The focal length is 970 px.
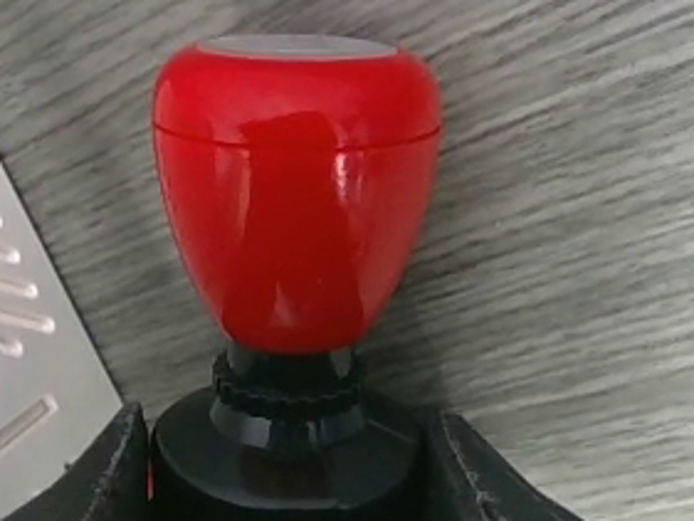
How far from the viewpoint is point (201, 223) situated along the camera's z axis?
115 millimetres

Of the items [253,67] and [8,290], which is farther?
[8,290]

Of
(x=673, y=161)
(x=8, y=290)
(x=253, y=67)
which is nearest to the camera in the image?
(x=253, y=67)

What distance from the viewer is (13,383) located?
0.151 metres

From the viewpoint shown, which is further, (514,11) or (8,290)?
(8,290)

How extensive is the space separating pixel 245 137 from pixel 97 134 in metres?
0.057

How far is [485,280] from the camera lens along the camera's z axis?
0.464ft

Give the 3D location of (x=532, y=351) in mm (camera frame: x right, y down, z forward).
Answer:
(27, 14, 143)

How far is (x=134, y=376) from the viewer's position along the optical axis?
0.555ft

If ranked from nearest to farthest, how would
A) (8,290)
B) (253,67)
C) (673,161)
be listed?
(253,67) < (673,161) < (8,290)

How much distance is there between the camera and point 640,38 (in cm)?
12.3

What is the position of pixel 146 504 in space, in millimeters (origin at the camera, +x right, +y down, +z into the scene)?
(-23, 29, 111)

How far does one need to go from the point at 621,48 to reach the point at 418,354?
0.175 feet

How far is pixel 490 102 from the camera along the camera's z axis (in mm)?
132

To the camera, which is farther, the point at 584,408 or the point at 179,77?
the point at 584,408

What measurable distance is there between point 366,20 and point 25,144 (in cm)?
6.3

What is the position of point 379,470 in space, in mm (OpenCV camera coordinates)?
(4, 27, 123)

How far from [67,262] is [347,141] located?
0.254ft

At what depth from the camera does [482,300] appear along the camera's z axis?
0.468 ft

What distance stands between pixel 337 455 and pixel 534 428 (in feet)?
0.126

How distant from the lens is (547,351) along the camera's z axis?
142 mm

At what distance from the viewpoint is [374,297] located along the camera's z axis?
0.393 feet

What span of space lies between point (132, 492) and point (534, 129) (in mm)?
70
